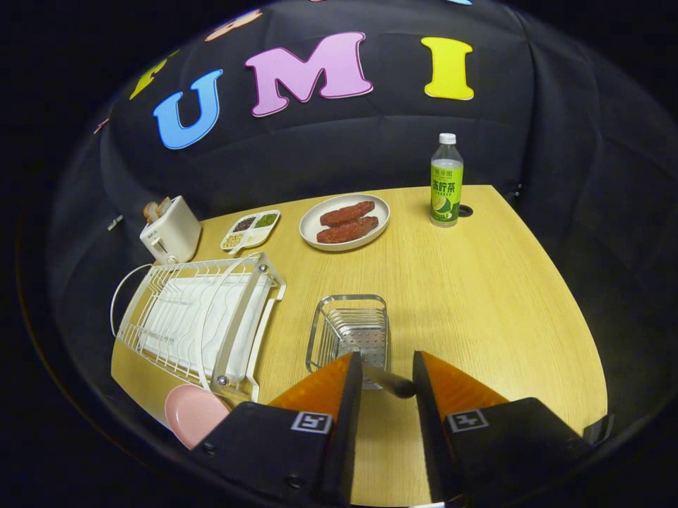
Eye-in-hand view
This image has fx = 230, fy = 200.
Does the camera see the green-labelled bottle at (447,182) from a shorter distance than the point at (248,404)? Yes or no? No.
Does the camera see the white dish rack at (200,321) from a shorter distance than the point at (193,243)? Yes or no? Yes.
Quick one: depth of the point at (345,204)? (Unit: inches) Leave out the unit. 21.5
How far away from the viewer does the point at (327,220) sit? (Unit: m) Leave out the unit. 0.501
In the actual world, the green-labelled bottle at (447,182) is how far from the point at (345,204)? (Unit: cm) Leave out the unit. 25.7
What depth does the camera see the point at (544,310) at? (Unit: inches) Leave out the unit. 8.8
